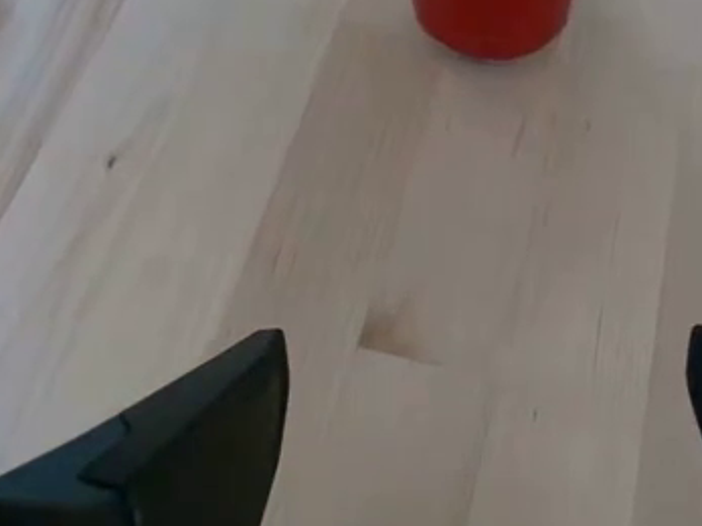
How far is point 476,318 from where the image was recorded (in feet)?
0.686

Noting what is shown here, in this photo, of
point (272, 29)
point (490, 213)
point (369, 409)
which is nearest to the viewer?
point (369, 409)

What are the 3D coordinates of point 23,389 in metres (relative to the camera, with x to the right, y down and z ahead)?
(-0.103, 0.040, 0.221)

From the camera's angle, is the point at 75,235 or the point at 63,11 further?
the point at 63,11

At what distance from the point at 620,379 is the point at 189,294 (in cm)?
14.3

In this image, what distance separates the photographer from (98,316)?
227 mm

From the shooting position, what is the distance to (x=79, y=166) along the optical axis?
25.1 centimetres

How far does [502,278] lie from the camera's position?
0.213 meters

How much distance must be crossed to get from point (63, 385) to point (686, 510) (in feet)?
0.638

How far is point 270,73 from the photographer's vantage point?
0.258 m

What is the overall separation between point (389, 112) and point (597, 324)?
0.109 metres

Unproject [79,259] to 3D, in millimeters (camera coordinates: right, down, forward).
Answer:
(-92, -1, 236)

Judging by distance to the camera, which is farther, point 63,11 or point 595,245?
point 63,11

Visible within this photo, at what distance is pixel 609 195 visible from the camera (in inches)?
8.64

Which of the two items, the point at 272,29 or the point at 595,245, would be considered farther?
the point at 272,29

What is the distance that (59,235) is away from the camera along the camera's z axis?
0.241 m

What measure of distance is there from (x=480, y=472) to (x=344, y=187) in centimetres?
10.7

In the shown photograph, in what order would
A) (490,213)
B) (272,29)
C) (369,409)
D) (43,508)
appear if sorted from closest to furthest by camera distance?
(43,508)
(369,409)
(490,213)
(272,29)

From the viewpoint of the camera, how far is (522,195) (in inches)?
8.81

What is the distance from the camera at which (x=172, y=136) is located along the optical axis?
0.251m

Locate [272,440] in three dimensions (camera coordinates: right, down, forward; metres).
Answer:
(-0.011, 0.025, 0.094)

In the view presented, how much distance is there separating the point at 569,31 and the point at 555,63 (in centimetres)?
1.7

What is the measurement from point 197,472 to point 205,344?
0.148 meters
